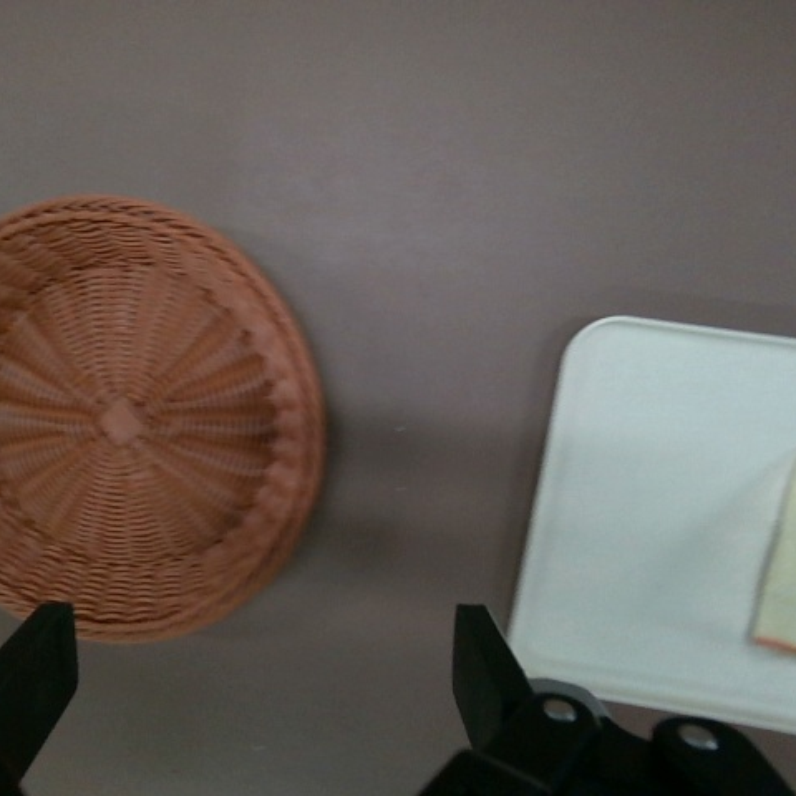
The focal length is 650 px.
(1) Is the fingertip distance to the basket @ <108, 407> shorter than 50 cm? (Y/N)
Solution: Y
